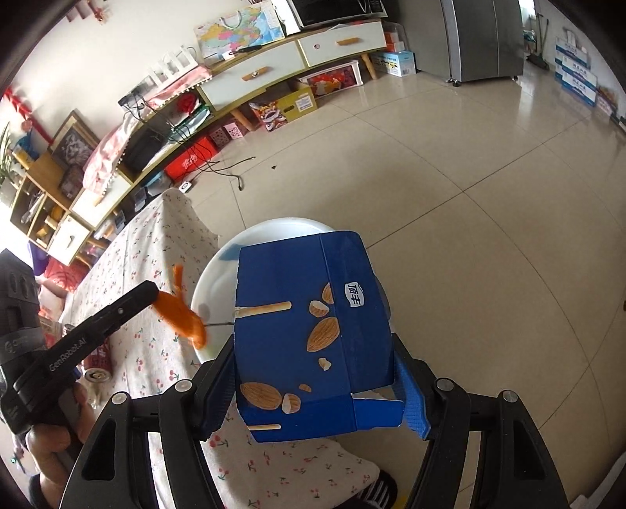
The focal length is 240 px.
Question: Is the blue snack box near [313, 313] set back farther from the camera than point [211, 217]? (Y/N)
Answer: N

Question: Which object has the greater depth, point [268, 236] or the orange peel near [180, 313]?
Answer: Point [268, 236]

Question: How far off is point [211, 172] from whoever took this picture?
Answer: About 974 mm

Question: Is it point [219, 328] or point [184, 405] that's farther from the camera?
Answer: Point [219, 328]

Question: Please estimate how far the orange peel near [180, 313] lies from the blue snack box near [313, 313].
Answer: About 127 mm

Question: Find the distance between point [248, 316] and the camera.
Answer: About 108 mm

